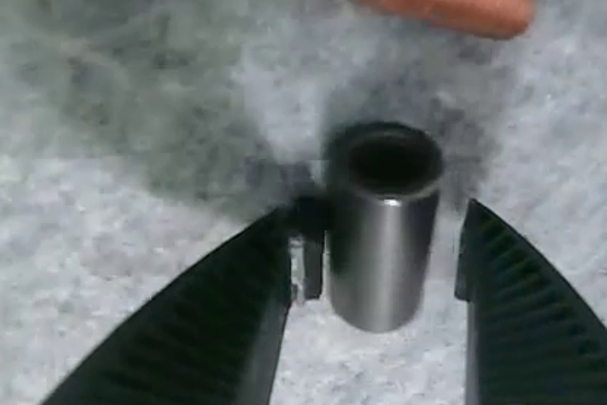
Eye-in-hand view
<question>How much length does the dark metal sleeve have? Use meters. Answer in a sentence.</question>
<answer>That's around 0.036 m.</answer>
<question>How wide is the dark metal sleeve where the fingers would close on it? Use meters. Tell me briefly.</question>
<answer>Close to 0.017 m.</answer>
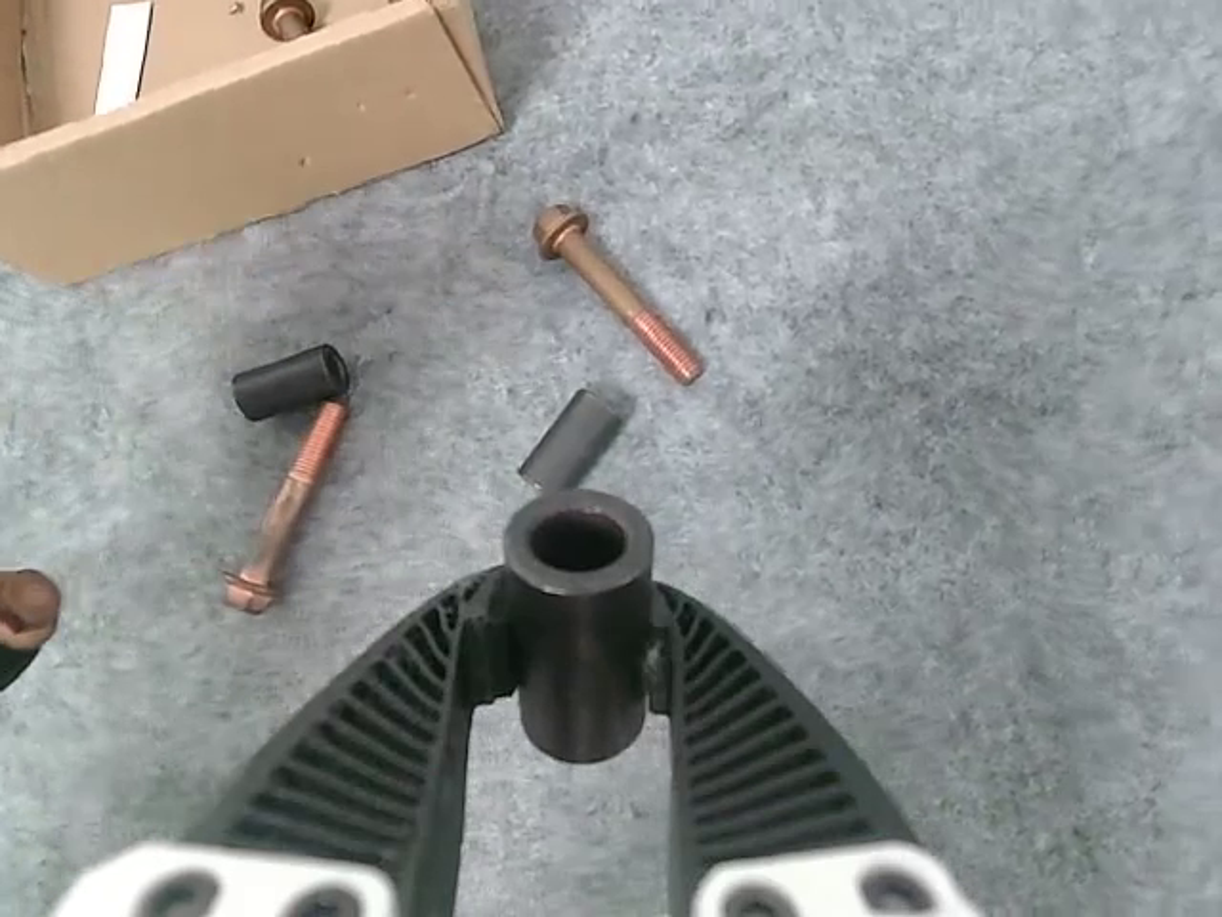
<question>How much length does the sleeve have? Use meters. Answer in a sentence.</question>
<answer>That's around 0.037 m.</answer>
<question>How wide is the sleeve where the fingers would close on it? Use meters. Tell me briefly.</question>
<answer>Close to 0.018 m.</answer>
